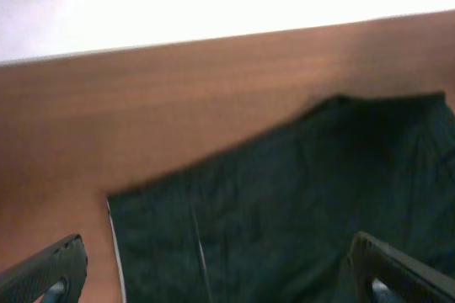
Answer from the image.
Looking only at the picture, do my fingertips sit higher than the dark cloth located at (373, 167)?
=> No.
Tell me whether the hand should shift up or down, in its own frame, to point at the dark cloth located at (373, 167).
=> Go down.
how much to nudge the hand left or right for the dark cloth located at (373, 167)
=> From here, 0.231 metres right.
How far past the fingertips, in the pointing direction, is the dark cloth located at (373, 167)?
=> The dark cloth located at (373, 167): 0.287 metres.
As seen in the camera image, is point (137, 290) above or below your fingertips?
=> Point (137, 290) appears below the fingertips in the camera image.
